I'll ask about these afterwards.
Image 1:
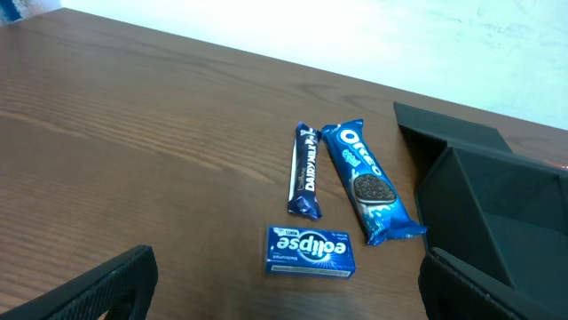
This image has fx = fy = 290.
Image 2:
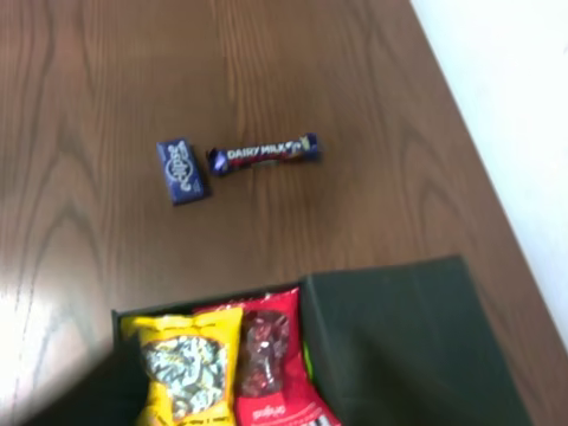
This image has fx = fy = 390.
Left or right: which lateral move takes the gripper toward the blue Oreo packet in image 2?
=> left
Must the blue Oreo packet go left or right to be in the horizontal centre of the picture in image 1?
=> left
